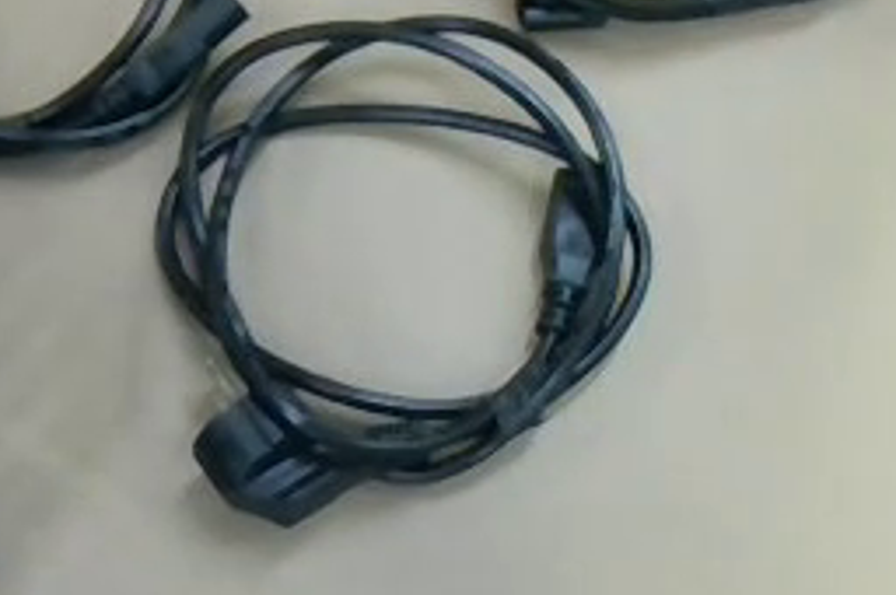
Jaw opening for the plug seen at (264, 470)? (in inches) I'd put it at 1.1 inches.
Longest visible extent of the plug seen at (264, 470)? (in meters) Best guess, 0.042 meters.
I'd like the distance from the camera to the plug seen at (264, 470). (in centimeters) I'd say 37.0 centimeters.
